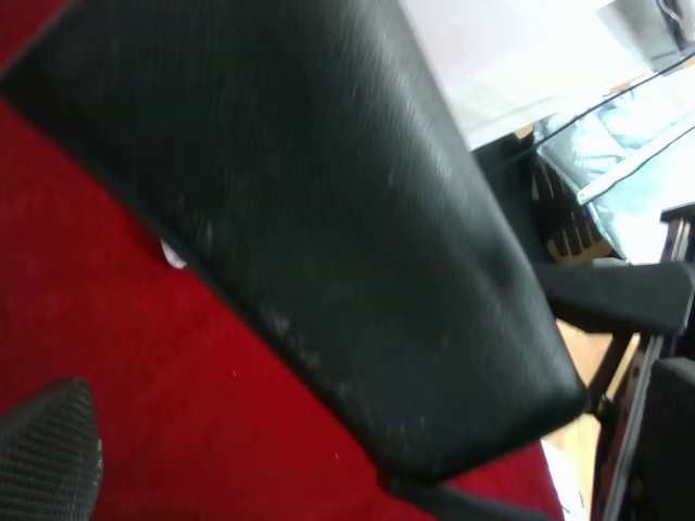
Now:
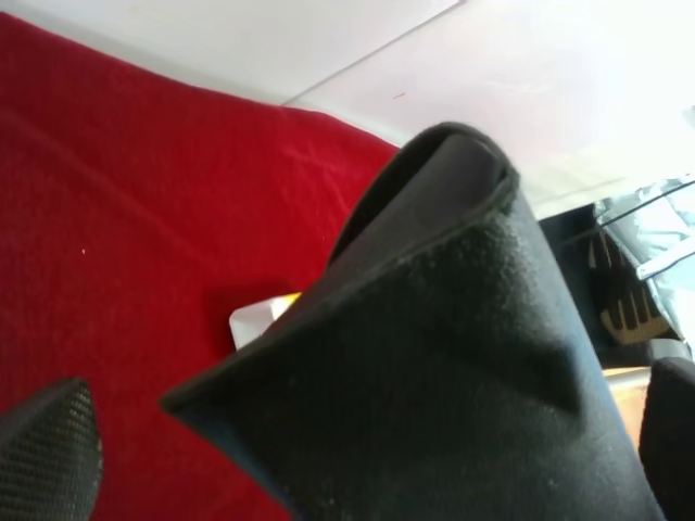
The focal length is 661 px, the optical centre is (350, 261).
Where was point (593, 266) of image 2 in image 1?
[536, 198]
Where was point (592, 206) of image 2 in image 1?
[532, 137]
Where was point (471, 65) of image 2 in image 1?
out of view
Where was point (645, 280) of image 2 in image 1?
[585, 205]
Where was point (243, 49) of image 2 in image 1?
out of view
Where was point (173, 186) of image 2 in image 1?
hidden
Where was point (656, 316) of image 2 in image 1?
[599, 240]
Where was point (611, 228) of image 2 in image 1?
[550, 156]
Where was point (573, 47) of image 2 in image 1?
out of view
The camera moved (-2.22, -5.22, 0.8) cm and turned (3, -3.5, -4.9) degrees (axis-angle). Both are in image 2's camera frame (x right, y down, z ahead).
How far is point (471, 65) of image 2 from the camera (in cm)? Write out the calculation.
In image 1: out of view, so can't triangulate
Depth by eye ≈ 58.8 cm
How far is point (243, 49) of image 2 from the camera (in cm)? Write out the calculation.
In image 1: out of view, so can't triangulate
Depth by eye ≈ 47.2 cm
